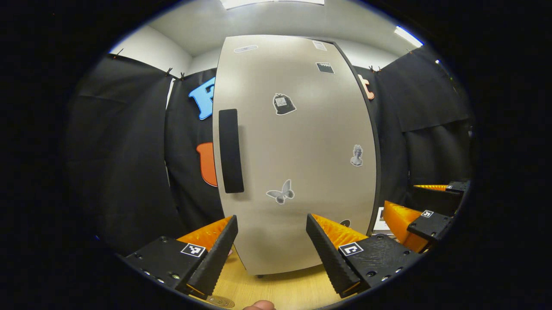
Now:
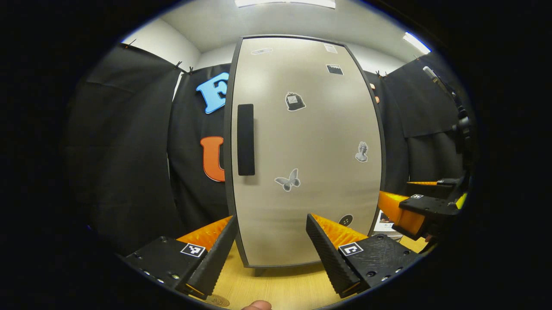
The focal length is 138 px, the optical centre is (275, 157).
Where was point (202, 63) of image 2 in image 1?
[193, 68]
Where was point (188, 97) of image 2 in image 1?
[181, 103]
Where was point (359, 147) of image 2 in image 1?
[354, 151]
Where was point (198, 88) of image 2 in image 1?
[191, 95]
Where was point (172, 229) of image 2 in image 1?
[176, 236]
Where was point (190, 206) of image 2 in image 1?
[192, 212]
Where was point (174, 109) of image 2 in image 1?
[168, 117]
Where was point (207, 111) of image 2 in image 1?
[201, 117]
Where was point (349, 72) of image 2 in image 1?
[340, 70]
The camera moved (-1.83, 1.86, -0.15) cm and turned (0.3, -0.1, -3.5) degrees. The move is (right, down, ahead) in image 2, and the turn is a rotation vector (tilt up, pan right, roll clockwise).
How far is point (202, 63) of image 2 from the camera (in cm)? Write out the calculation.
In image 1: (193, 68)
Lens distortion: too large to triangulate
Depth ≈ 73.0 cm
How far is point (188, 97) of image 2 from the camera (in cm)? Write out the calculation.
In image 1: (181, 103)
Lens distortion: too large to triangulate
Depth ≈ 72.0 cm
